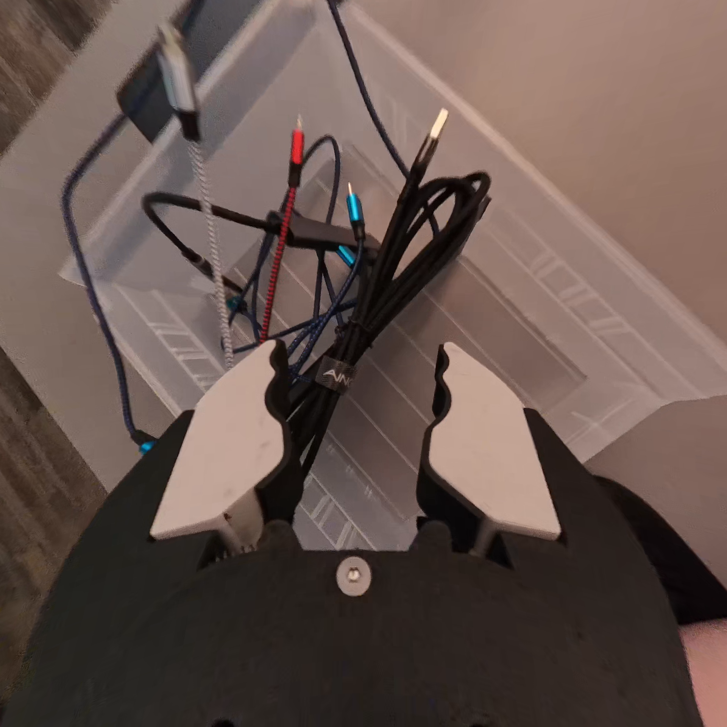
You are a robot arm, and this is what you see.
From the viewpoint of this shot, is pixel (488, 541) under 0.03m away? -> No
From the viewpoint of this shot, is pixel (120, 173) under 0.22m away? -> No
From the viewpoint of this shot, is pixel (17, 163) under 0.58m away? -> Yes
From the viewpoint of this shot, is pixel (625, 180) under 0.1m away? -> No
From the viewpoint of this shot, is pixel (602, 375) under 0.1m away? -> No
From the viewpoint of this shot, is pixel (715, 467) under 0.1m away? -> No
